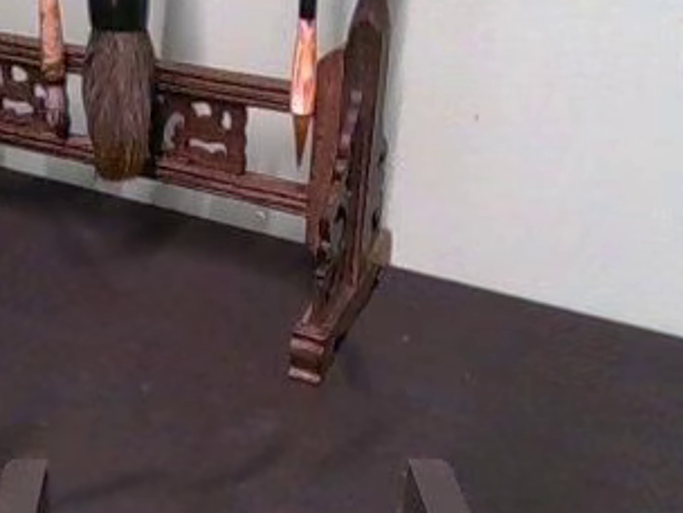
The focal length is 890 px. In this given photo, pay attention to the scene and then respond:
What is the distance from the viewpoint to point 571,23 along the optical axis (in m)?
0.364

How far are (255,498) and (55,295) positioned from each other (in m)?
0.153

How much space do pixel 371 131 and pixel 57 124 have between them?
151 mm

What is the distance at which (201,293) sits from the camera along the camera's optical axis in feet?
1.353

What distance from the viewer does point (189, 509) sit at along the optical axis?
30.0cm

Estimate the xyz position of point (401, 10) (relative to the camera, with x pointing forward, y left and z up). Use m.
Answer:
(0.385, -0.025, 0.106)

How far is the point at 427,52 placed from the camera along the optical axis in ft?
1.277

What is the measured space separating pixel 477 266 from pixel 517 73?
0.094 metres

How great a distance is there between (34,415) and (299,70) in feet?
0.552

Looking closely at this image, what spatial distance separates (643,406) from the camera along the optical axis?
367 millimetres

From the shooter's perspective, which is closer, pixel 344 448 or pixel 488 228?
pixel 344 448

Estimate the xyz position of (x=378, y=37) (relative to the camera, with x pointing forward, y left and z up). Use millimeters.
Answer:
(333, -13, 82)

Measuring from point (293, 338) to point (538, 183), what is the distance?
12.8cm

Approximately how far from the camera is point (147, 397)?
347mm

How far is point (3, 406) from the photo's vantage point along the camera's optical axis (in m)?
0.334

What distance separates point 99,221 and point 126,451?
175 millimetres

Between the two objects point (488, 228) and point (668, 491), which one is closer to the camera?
point (668, 491)

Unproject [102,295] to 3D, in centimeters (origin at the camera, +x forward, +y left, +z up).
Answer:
(40.4, 11.2, -1.9)

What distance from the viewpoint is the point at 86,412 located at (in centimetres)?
33.6

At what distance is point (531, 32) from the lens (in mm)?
370
